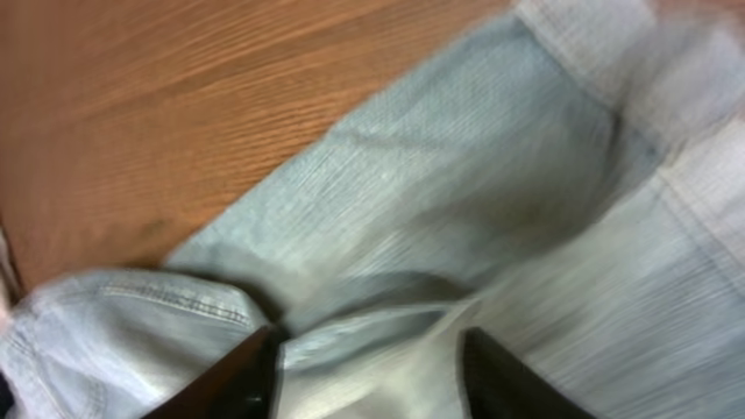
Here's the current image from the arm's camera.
[INFO] fingertip-to-denim seen at (513,204) distance: 120 millimeters.
